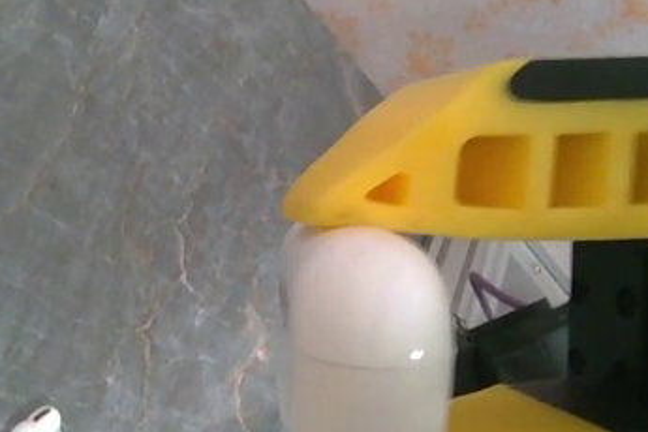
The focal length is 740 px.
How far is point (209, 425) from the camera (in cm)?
39.9
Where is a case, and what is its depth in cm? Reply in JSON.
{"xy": [363, 365], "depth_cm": 9.0}
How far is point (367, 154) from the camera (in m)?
0.108
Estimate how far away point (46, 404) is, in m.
0.340
